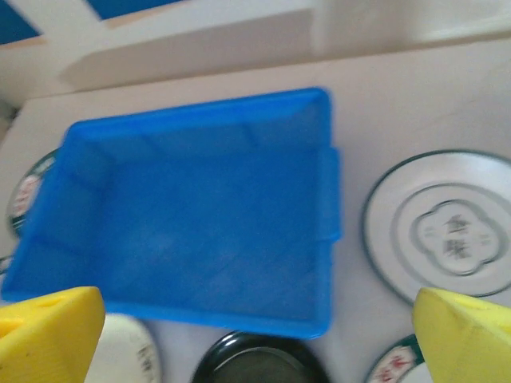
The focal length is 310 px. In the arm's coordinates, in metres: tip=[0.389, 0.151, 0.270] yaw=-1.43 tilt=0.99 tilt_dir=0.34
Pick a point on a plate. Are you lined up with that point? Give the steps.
Plate: pixel (437, 219)
Spot straight below the gripper: (320, 337)
Offset right in the image ~ 0.122 m
Offset up in the image ~ 0.116 m
Image right, in the arm's axes = (cos(yaw), sin(yaw)) = (cos(-1.43), sin(-1.43)) = (0.140, -0.990)
Image up, in the arm's axes = (-sin(yaw), cos(yaw)) = (0.990, 0.140)
Move = offset right * image right + offset up * image up = 0.122 * (0.140, -0.990) + 0.116 * (0.990, 0.140) = (0.132, -0.105) m
Goal = tip + move = (0.389, 0.151) + (0.132, -0.105) = (0.521, 0.046) m
Distance to move = sqrt(0.132**2 + (-0.105)**2) = 0.169 m
Lined up (within 0.02 m)? 0.169 >= 0.02, so no
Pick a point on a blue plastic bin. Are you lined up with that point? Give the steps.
Blue plastic bin: pixel (196, 211)
Spot straight below the gripper: (320, 337)
Offset right in the image ~ -0.159 m
Offset up in the image ~ 0.161 m
Image right, in the arm's axes = (cos(yaw), sin(yaw)) = (cos(-1.43), sin(-1.43)) = (0.140, -0.990)
Image up, in the arm's axes = (-sin(yaw), cos(yaw)) = (0.990, 0.140)
Move = offset right * image right + offset up * image up = -0.159 * (0.140, -0.990) + 0.161 * (0.990, 0.140) = (0.137, 0.180) m
Goal = tip + move = (0.389, 0.151) + (0.137, 0.180) = (0.526, 0.331) m
Distance to move = sqrt(0.137**2 + 0.180**2) = 0.226 m
Lined up (within 0.02 m)? 0.226 >= 0.02, so no
